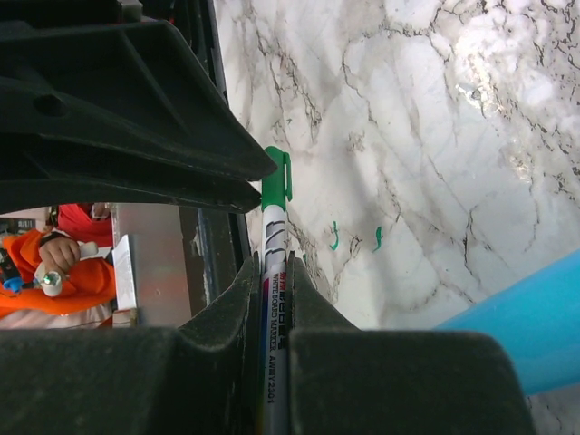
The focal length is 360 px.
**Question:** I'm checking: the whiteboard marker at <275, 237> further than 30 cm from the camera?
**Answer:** no

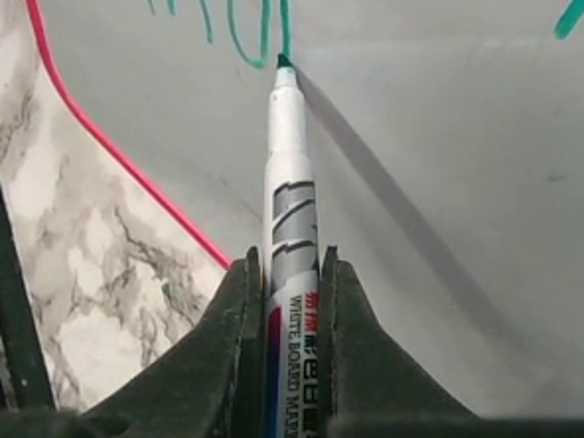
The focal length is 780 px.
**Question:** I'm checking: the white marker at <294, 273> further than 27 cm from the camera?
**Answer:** no

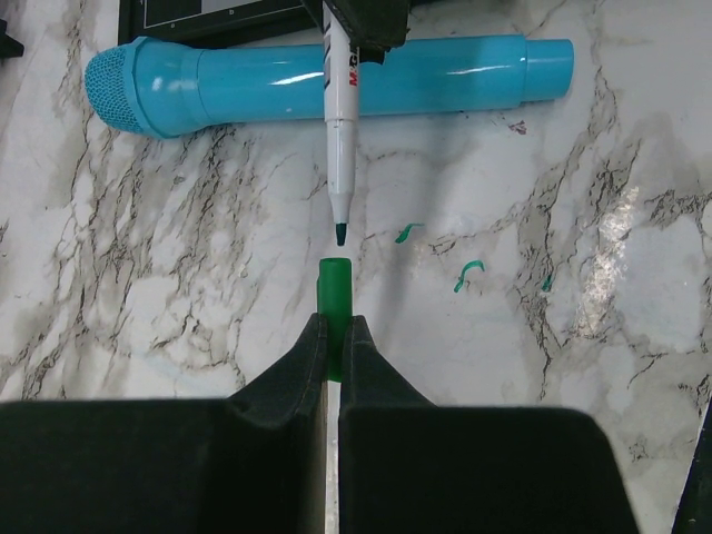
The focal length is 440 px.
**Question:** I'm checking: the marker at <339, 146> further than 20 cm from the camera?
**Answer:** no

